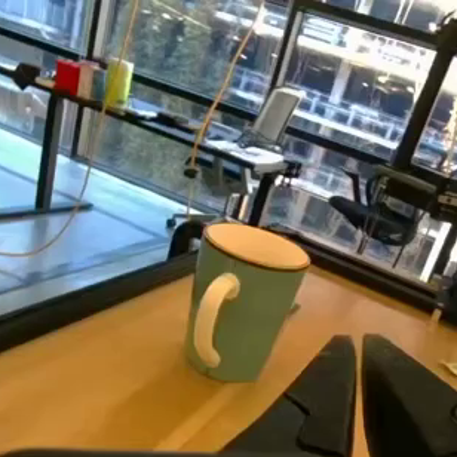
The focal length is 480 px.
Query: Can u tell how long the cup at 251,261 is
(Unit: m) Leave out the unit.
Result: 0.137
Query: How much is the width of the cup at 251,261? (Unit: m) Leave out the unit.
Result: 0.081
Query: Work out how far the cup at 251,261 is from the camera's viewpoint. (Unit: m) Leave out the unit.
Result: 0.377
